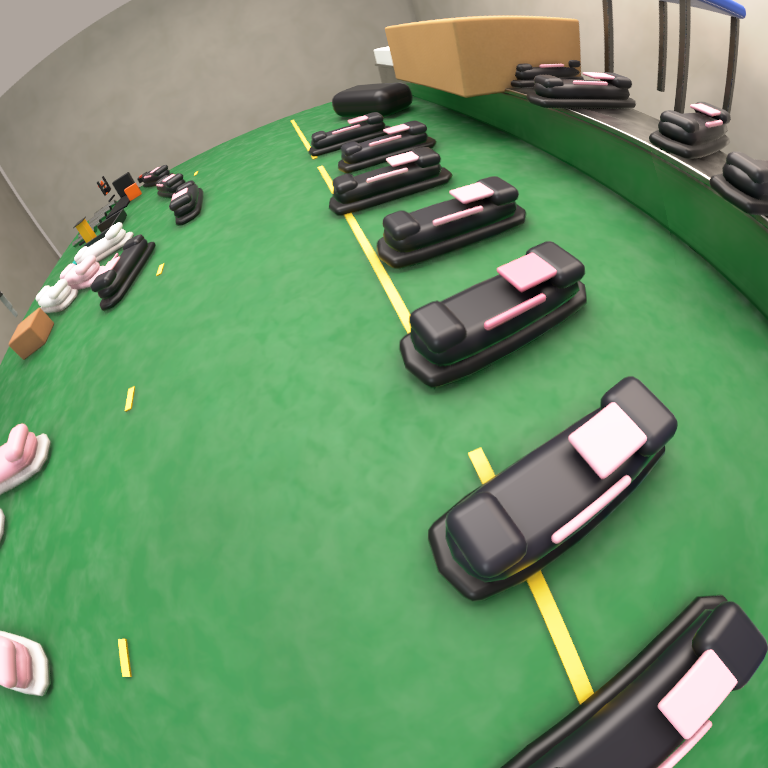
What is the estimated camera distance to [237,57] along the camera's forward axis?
2.288m

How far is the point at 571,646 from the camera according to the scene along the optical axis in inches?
9.91

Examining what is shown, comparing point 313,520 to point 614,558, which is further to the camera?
point 313,520

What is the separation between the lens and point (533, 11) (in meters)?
1.271

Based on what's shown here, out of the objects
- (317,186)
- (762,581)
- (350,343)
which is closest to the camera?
(762,581)

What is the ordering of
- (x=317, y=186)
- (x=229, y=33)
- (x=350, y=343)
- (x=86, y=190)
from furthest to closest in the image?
(x=86, y=190) → (x=229, y=33) → (x=317, y=186) → (x=350, y=343)

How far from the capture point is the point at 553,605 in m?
0.279

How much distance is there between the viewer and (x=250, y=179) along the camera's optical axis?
1.066m

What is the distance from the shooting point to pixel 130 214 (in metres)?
1.298

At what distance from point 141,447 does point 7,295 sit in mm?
3656

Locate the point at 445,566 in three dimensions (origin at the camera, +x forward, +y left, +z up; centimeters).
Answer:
(30.9, -5.4, -16.2)

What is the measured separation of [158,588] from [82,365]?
59.5 cm

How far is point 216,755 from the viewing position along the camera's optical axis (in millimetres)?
233

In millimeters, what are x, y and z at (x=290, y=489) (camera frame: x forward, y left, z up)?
(409, 105, -118)

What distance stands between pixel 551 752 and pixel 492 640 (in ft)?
0.397

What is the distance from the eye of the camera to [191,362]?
57.7 centimetres

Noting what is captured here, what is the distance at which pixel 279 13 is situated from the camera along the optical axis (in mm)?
2078

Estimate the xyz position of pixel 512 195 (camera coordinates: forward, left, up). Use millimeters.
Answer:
(555, -212, 312)

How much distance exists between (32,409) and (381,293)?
872 millimetres

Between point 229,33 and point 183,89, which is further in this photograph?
point 183,89

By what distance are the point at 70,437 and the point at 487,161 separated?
3.579 feet

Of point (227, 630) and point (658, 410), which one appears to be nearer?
point (658, 410)

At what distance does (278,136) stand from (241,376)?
4.499ft
